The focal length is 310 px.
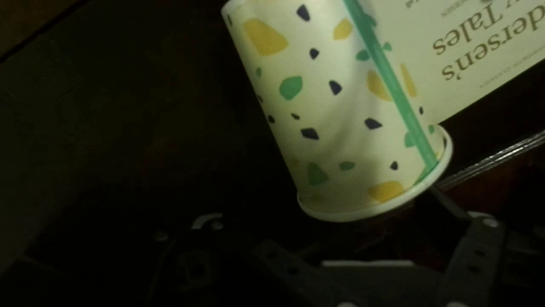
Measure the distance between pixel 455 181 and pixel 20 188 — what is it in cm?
31.5

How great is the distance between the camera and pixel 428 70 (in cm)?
18.4

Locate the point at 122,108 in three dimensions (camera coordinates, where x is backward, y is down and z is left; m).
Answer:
(-0.196, -0.029, 0.095)

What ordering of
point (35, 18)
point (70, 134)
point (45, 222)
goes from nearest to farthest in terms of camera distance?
point (35, 18), point (70, 134), point (45, 222)

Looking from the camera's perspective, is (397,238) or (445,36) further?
(397,238)

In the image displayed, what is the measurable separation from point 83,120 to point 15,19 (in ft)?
0.20

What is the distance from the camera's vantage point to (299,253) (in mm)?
266

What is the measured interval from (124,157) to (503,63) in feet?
0.81

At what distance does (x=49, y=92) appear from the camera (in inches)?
7.39

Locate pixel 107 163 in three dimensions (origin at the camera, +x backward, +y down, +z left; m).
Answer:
(-0.212, 0.006, 0.113)

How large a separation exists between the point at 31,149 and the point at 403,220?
0.897 ft

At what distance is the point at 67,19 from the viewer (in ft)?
0.56

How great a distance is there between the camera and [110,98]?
192 millimetres

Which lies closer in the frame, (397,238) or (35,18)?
(35,18)

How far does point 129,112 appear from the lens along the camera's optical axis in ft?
0.65

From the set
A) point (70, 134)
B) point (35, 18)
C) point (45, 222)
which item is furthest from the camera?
point (45, 222)

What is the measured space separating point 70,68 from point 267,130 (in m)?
0.12

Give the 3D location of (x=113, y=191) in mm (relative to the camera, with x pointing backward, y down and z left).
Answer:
(-222, 25, 114)

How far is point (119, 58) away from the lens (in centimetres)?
18.2

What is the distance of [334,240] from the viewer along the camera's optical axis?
261mm

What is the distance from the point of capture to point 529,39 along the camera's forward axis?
0.18m

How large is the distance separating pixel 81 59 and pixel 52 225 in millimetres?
129

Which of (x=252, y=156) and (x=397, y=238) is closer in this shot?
(x=252, y=156)
